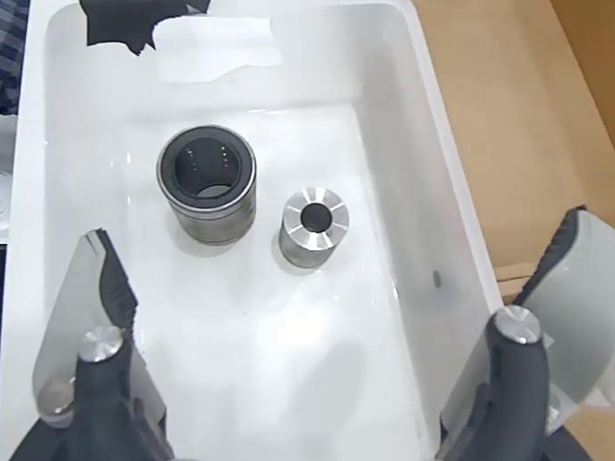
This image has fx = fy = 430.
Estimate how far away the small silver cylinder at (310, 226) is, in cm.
24.1
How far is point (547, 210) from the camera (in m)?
0.318
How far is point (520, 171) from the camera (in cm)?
32.6
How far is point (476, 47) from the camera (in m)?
0.360
